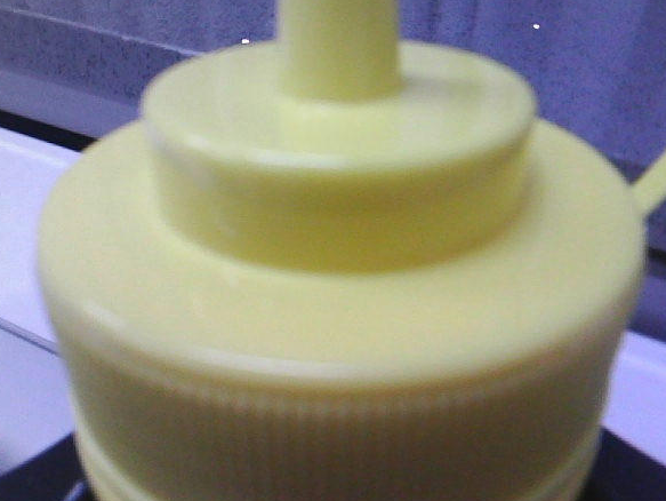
Which is farther away in this picture, the surface at (647,428) or the surface at (234,436)?
Options: the surface at (234,436) | the surface at (647,428)
Answer: the surface at (647,428)
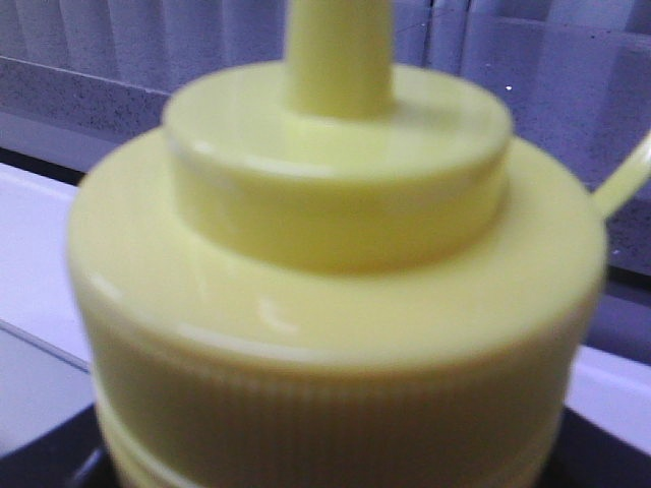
Which is farther away in this picture, the surface at (293,110) or the surface at (561,169)?
Options: the surface at (561,169) | the surface at (293,110)
Answer: the surface at (561,169)
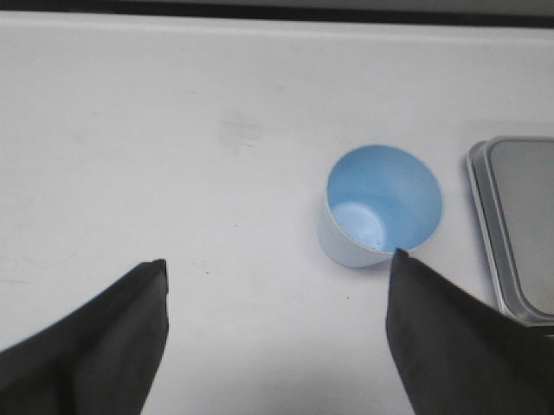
Which is farther away in this picture, the surface at (123,35) or the surface at (538,144)?
Options: the surface at (123,35) | the surface at (538,144)
Answer: the surface at (123,35)
